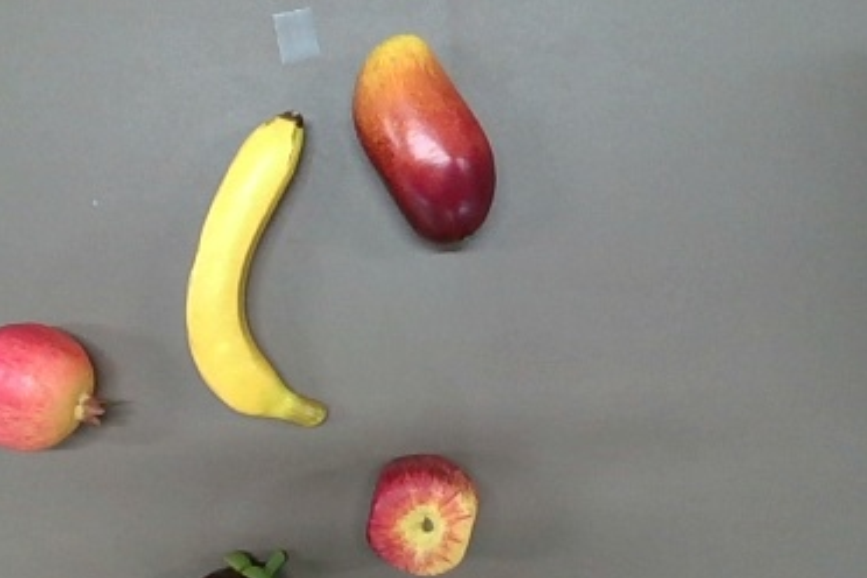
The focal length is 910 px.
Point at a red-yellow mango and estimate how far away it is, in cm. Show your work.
Pixel: (425, 138)
Edges: (371, 54), (478, 229)
Size in pixels = √((478 − 371)² + (229 − 54)²) = 205 px
Physical size ≈ 11.6 cm
Distance from the camera = focal length × physical size ÷ size in pixels = 910 × 11.6 ÷ 205 = 51.5 cm
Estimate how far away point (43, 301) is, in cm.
57.8
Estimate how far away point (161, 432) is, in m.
0.586
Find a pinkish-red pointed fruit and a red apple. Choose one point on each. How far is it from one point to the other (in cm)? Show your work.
Pinkish-red pointed fruit: pixel (31, 385), depth ≈ 52.1 cm
Red apple: pixel (423, 516), depth ≈ 52.3 cm
Offset in the image plane ≈ 23.8 cm
Depth offset = 52.3 − 52.1 = 0.2 cm
Total distance = √(offset in the image plane² + depth offset²) = √(23.8² + 0.2²) = 23.8 cm
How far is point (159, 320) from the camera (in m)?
0.576
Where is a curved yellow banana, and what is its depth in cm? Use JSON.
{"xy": [241, 273], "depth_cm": 54.5}
